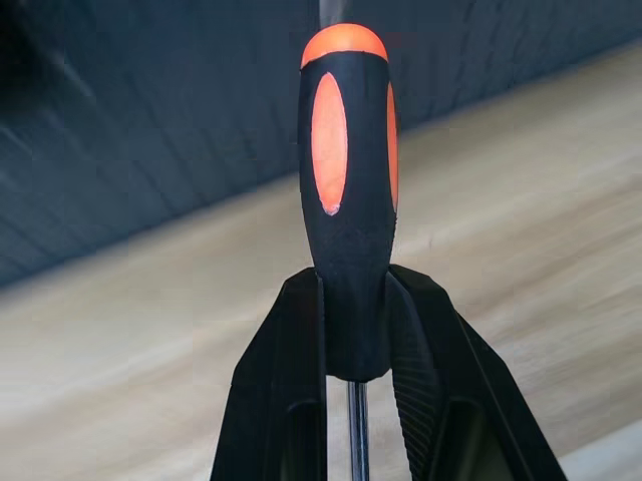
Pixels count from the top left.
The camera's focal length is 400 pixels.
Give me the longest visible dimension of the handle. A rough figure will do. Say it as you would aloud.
Eight centimetres.
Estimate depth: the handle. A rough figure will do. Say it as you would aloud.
Eight centimetres.
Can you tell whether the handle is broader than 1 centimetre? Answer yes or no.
Yes.
